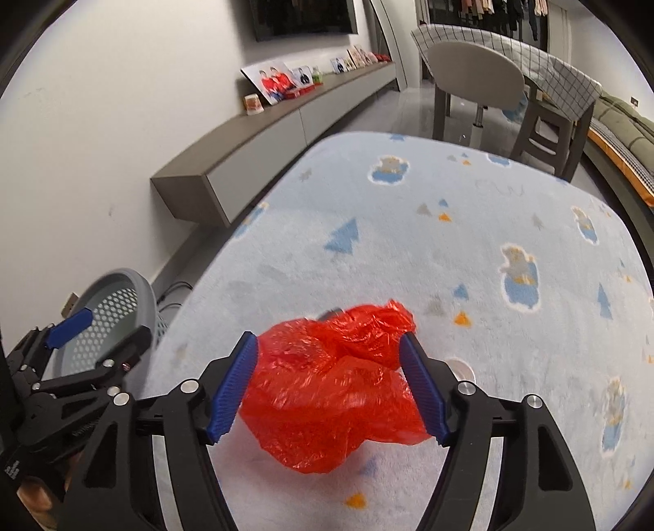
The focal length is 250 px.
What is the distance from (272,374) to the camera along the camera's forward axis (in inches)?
4.67

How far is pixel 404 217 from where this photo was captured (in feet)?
0.909

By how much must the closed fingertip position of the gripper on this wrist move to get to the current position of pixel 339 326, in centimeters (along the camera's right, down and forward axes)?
(0.5, -1.0, 1.1)

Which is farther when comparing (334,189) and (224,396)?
(334,189)

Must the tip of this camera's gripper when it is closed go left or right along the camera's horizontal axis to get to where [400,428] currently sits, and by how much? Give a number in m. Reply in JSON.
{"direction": "right", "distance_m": 0.035}

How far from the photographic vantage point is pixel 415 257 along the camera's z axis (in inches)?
9.51

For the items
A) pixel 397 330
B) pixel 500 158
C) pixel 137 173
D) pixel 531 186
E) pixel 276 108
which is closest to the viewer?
pixel 397 330

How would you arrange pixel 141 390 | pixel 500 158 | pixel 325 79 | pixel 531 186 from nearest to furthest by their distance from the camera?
pixel 141 390 < pixel 531 186 < pixel 500 158 < pixel 325 79

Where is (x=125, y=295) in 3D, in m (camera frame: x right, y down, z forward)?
(-0.331, 0.027, 0.309)

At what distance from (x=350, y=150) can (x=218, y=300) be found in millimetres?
322

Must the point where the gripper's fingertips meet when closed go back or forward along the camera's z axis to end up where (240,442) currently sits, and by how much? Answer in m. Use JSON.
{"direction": "forward", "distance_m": 0.030}

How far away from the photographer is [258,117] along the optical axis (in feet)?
2.600

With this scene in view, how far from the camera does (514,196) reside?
0.283 m

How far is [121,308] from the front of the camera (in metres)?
0.323

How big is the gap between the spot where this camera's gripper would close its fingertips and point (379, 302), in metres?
0.101

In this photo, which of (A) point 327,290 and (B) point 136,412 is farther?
(A) point 327,290

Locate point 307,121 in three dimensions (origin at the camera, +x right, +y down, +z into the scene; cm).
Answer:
(-9.1, -67.3, 91.3)

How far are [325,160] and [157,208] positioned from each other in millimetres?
706

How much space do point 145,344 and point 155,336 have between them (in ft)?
0.384

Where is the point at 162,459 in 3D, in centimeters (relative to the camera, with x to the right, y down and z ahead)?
(-15.3, 16.5, 14.6)

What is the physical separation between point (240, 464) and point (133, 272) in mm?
278

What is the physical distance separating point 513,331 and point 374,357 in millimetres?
151

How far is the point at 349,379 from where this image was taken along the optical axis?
0.379 feet

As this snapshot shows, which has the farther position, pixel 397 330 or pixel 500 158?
pixel 500 158

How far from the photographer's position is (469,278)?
21.8 cm

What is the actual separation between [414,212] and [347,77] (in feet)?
4.881

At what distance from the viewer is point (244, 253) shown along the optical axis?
0.277m
